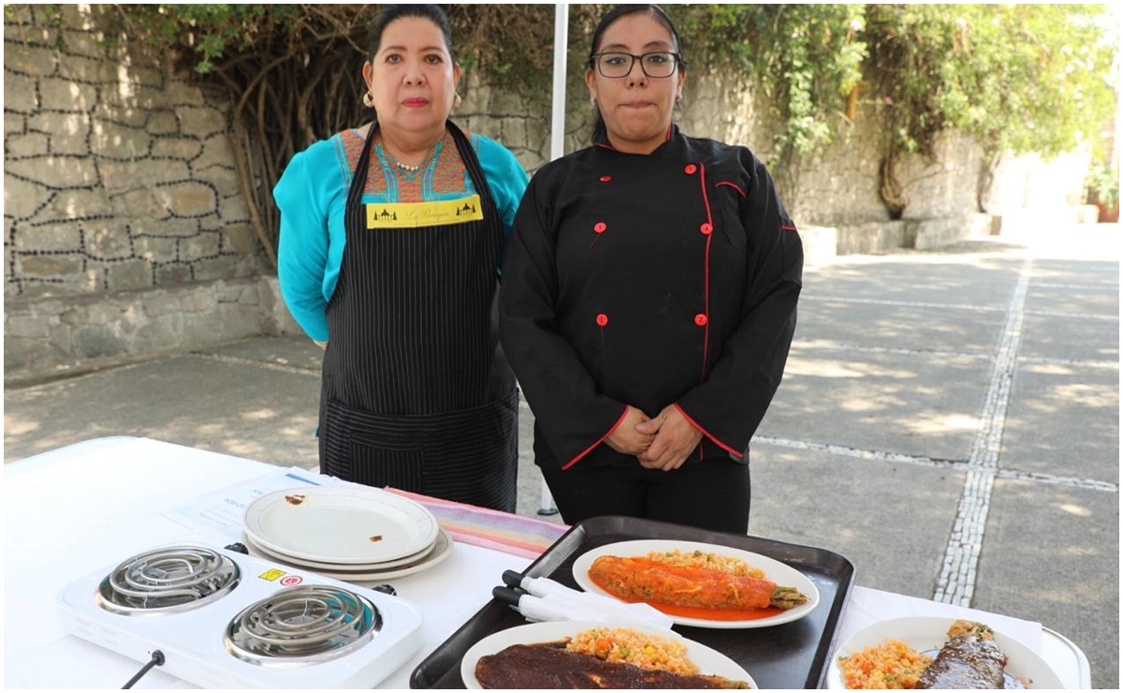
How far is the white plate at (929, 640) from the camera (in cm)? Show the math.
Edge pixels: (834, 664), (1048, 664)
Physical size: about 25.7 cm
Apparent size = 1048 - 834 = 214 px
Focal length: about 930 px
Depth = focal length * physical size / apparent size = 930 * 25.7 / 214 = 111.7 cm
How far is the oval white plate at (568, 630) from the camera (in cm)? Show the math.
Edge pixels: (460, 667), (741, 667)
Physical size: about 32.7 cm
Apparent size = 741 - 460 = 281 px
Depth = focal length * physical size / apparent size = 930 * 32.7 / 281 = 108.2 cm
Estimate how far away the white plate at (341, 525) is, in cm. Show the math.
Edge pixels: (243, 525), (439, 526)
Physical size: about 30.4 cm
Apparent size = sqrt((439 - 243)^2 + (526 - 525)^2) = 196 px
Depth = focal length * physical size / apparent size = 930 * 30.4 / 196 = 144.2 cm
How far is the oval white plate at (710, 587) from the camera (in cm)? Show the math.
Edge pixels: (572, 570), (818, 598)
Physical size: about 34.5 cm
Apparent size = sqrt((818 - 572)^2 + (598 - 570)^2) = 248 px
Depth = focal length * physical size / apparent size = 930 * 34.5 / 248 = 129.4 cm
